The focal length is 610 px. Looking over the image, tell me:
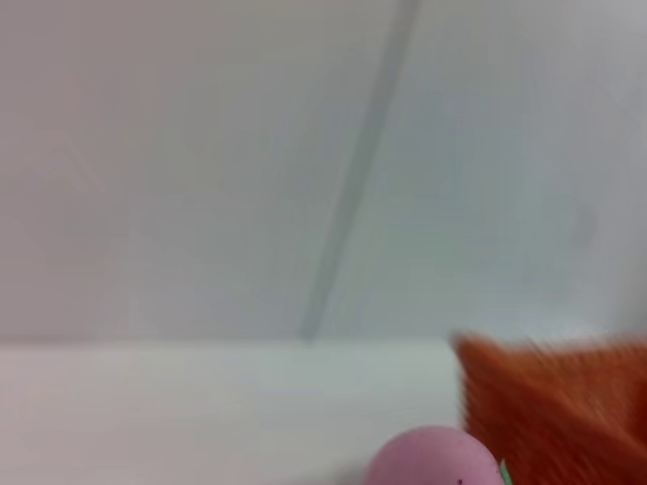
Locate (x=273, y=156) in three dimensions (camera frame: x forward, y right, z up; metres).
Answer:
(0.330, -0.023, 0.048)

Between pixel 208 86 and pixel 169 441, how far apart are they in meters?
0.164

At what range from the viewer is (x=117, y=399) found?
0.947ft

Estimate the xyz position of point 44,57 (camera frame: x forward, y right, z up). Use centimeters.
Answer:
(25.7, -11.2, 7.8)

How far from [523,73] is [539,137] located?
5.4 centimetres

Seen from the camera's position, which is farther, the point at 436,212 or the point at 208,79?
the point at 436,212

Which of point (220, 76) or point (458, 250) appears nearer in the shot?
point (220, 76)

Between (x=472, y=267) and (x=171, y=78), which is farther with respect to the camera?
(x=472, y=267)

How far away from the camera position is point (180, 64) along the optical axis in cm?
28.5

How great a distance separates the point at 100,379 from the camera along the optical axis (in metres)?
0.299

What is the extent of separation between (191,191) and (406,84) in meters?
0.138

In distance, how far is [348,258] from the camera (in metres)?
0.389

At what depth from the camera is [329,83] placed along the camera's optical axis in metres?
0.329

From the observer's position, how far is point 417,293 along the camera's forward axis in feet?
1.431

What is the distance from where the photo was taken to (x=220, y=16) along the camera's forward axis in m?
0.285

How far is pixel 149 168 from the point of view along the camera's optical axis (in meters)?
0.298

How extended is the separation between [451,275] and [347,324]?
0.292ft

